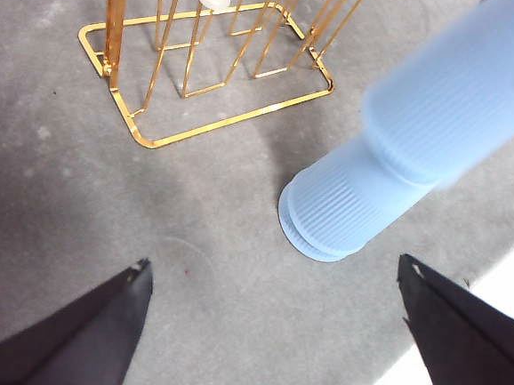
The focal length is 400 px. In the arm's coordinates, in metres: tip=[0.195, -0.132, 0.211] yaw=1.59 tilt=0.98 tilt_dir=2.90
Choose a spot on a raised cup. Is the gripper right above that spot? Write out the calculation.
Raised cup: at (464, 100)
Spot straight below the gripper: (179, 360)
Error right in the image ≈ 0.100 m
Error up in the image ≈ 0.099 m
Image right, in the arm's axes = (cos(yaw), sin(yaw)) = (cos(1.59), sin(1.59)) = (-0.019, 1.000)
Image up, in the arm's axes = (-sin(yaw), cos(yaw)) = (-1.000, -0.019)
Move = error right * image right + error up * image up = 0.100 * (-0.019, 1.000) + 0.099 * (-1.000, -0.019) = (-0.101, 0.098) m
Goal = tip + move = (0.195, -0.132) + (-0.101, 0.098) = (0.094, -0.034) m
Length of the move = sqrt((-0.101)^2 + 0.098^2) = 0.141 m
Lined up (within 0.02 m)? 0.141 >= 0.02, so no
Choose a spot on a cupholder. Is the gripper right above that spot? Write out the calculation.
Cupholder: at (215, 123)
Spot straight below the gripper: (179, 360)
Error right in the image ≈ 0.006 m
Error up in the image ≈ 0.196 m
Image right, in the arm's axes = (cos(yaw), sin(yaw)) = (cos(1.59), sin(1.59)) = (-0.019, 1.000)
Image up, in the arm's axes = (-sin(yaw), cos(yaw)) = (-1.000, -0.019)
Move = error right * image right + error up * image up = 0.006 * (-0.019, 1.000) + 0.196 * (-1.000, -0.019) = (-0.196, 0.002) m
Goal = tip + move = (0.195, -0.132) + (-0.196, 0.002) = (-0.001, -0.130) m
Length of the move = sqrt((-0.196)^2 + 0.002^2) = 0.196 m
Lined up (within 0.02 m)? 0.196 >= 0.02, so no
